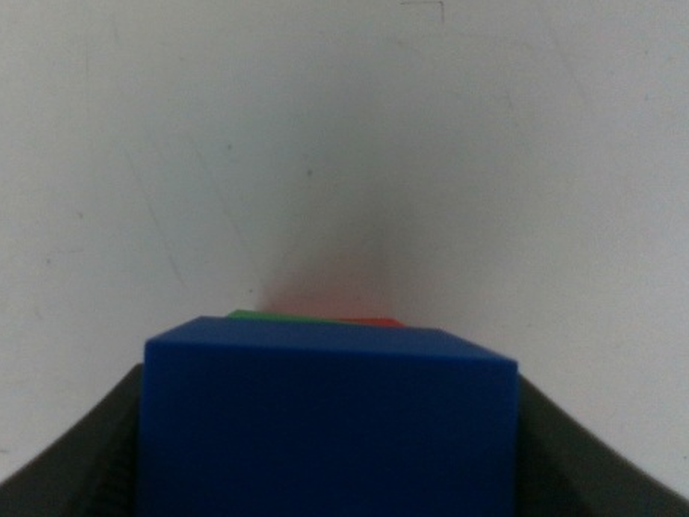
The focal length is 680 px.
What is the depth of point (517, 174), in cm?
25.1
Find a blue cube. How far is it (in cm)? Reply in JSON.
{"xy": [312, 419], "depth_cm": 11.1}
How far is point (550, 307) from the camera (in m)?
0.247
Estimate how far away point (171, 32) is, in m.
0.250
